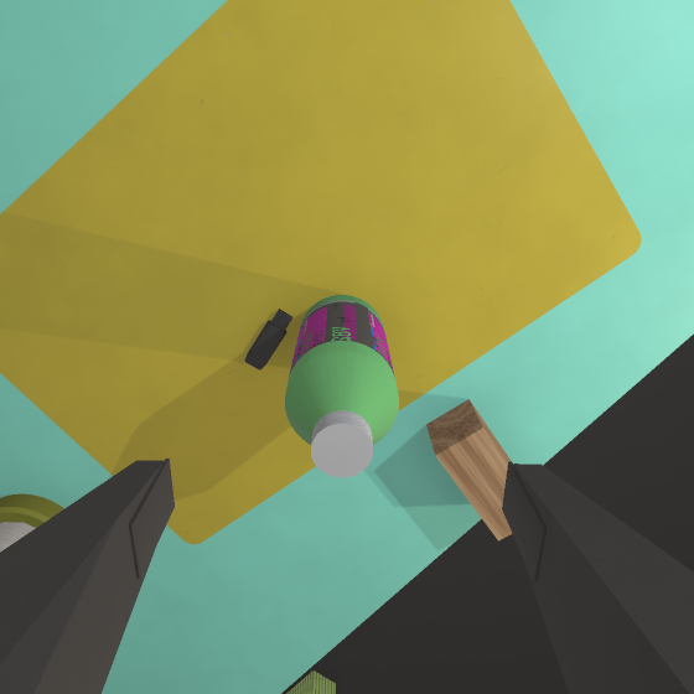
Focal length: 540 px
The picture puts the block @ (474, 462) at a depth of 15.7 in.
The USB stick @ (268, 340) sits 15.8 in from the camera.
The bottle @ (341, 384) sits 11.0 in from the camera.
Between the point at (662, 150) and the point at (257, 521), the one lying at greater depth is the point at (257, 521).
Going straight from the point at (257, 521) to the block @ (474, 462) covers 7.8 in.
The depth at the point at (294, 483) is 18.0 in.
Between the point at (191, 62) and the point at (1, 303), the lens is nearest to the point at (191, 62).
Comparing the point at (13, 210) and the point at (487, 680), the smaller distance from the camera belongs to the point at (13, 210).
